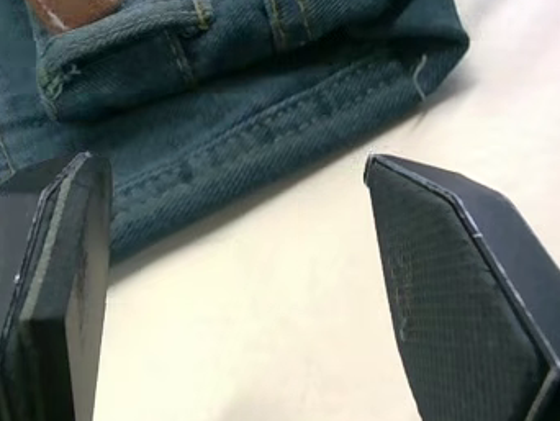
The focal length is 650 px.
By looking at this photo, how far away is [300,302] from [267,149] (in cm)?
4.4

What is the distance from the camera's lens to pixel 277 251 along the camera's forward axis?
16.9cm

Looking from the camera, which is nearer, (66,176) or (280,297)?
(66,176)

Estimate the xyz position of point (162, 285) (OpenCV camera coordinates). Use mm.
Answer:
(-31, 19, 166)

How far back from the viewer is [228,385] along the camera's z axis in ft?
0.496

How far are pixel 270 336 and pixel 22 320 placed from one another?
0.336ft

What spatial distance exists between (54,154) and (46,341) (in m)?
0.137

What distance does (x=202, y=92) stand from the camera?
0.631ft

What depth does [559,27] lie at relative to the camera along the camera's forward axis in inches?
8.03

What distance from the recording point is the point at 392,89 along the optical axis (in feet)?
0.620

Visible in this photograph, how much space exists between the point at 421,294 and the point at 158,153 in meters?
0.113

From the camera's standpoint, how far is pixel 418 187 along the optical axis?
0.084 m

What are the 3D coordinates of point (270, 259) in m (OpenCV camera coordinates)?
(-0.003, 0.012, 0.168)

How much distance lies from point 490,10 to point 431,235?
15.4 centimetres

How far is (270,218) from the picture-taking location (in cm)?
17.4

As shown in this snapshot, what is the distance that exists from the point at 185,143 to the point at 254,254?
0.038 metres

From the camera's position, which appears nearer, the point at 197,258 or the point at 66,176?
the point at 66,176

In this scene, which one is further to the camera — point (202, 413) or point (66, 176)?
point (202, 413)

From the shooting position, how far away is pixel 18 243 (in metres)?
0.064

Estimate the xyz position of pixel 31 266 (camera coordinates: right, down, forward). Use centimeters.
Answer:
(-2.5, 0.6, 6.3)

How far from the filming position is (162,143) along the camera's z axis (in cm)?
18.3
